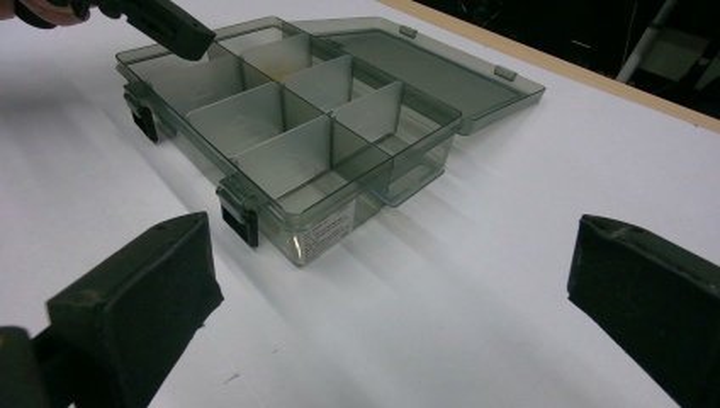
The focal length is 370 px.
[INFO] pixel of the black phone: not in this picture
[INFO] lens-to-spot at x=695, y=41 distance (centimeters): 120.3
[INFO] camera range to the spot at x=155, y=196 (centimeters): 21.4
